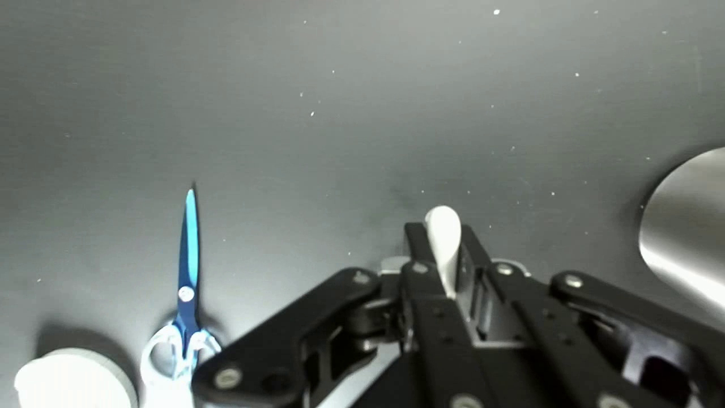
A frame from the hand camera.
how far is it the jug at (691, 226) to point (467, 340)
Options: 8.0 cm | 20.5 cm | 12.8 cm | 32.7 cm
20.5 cm
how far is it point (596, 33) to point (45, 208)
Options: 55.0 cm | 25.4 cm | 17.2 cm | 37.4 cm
37.4 cm
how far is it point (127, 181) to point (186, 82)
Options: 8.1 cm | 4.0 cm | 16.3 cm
8.1 cm
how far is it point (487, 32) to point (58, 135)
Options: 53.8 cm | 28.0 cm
28.0 cm
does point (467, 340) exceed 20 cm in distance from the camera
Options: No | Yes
No
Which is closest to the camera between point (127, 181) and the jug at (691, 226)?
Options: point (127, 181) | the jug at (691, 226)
the jug at (691, 226)
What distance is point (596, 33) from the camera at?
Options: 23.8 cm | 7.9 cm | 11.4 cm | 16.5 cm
23.8 cm
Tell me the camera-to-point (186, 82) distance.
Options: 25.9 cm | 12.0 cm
25.9 cm
